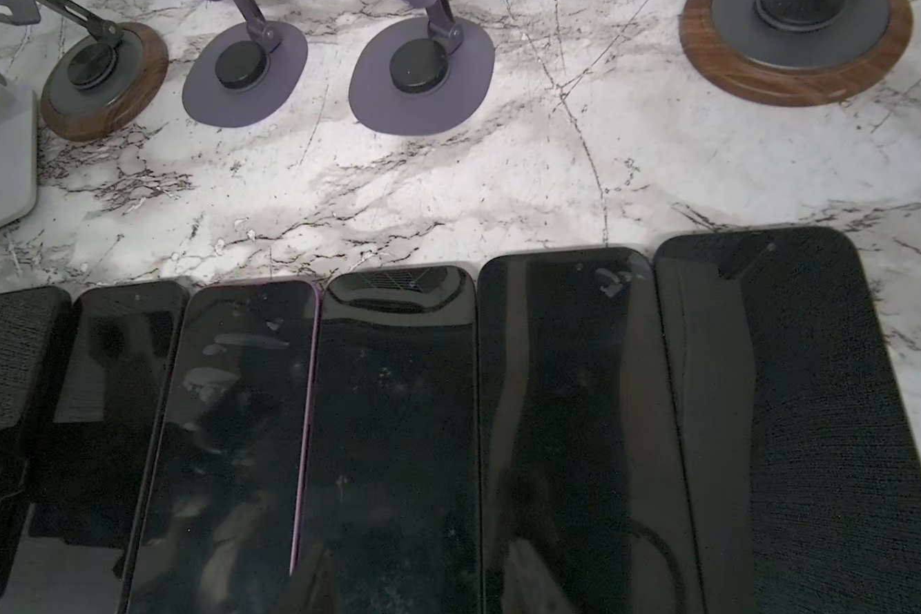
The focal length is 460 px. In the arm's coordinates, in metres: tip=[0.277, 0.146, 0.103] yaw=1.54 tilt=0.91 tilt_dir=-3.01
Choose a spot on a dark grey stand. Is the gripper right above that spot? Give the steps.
Dark grey stand: at (247, 68)
Going straight down, the gripper lands at: (456, 553)
Error right in the picture ~ -0.117 m
Error up in the picture ~ 0.251 m
Picture right, in the arm's axes = (cos(yaw), sin(yaw)) = (cos(1.54), sin(1.54)) = (0.031, 1.000)
Picture up, in the arm's axes = (-sin(yaw), cos(yaw)) = (-1.000, 0.031)
Move = error right * picture right + error up * picture up = -0.117 * (0.031, 1.000) + 0.251 * (-1.000, 0.031) = (-0.255, -0.109) m
Goal = tip + move = (0.277, 0.146) + (-0.255, -0.109) = (0.022, 0.037) m
Length of the move = sqrt((-0.255)**2 + (-0.109)**2) = 0.277 m
Lined up (within 0.02 m)? 0.277 >= 0.02, so no
